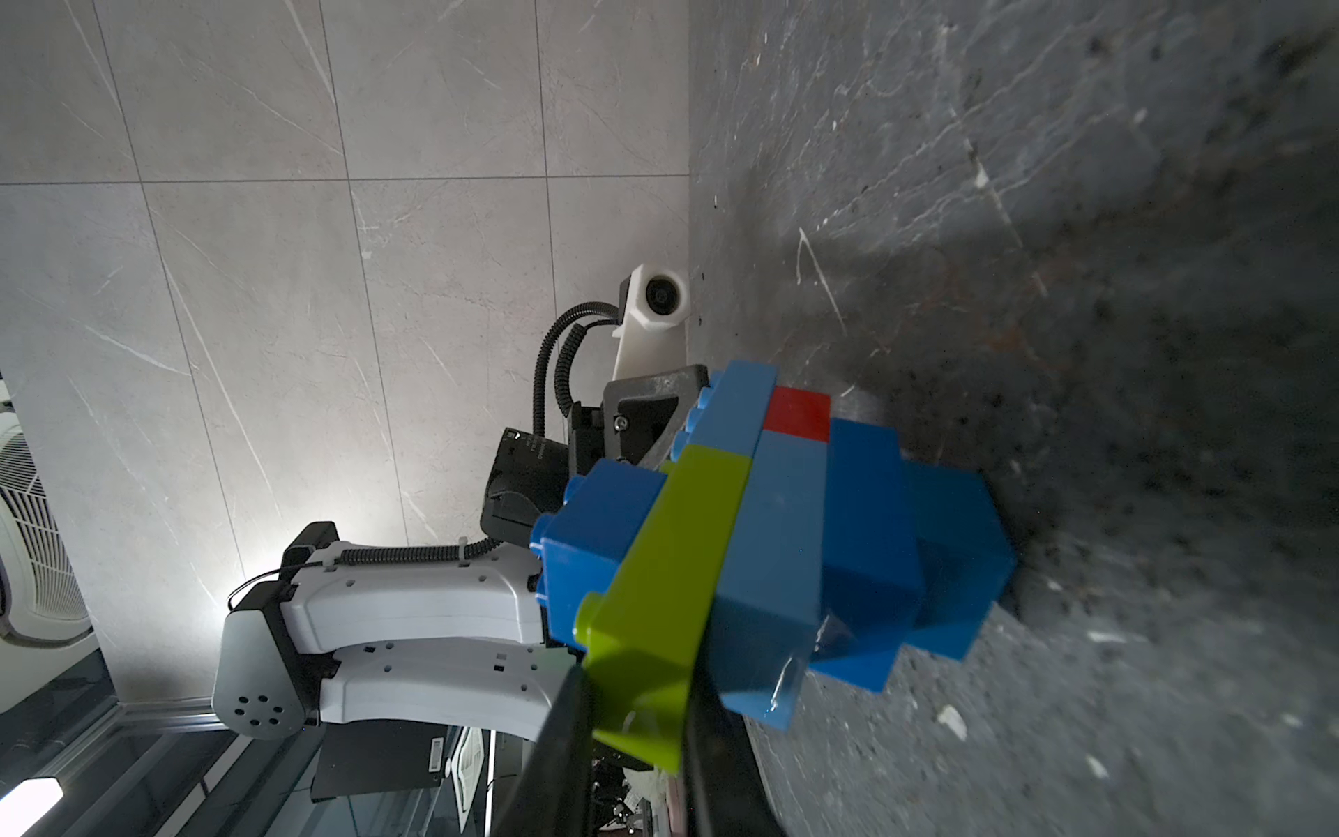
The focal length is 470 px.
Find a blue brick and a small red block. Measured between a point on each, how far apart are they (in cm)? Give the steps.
Blue brick: pixel (764, 612), depth ≈ 8.2 cm
Small red block: pixel (797, 408), depth ≈ 14.1 cm
Offset in the image plane ≈ 4.3 cm
Depth offset = 14.1 − 8.2 = 5.9 cm
Distance = √(offset in the image plane² + depth offset²) = √(4.3² + 5.9²) = 7.3 cm
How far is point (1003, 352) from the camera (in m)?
0.115
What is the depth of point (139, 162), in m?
0.552
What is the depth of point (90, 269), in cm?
57.9
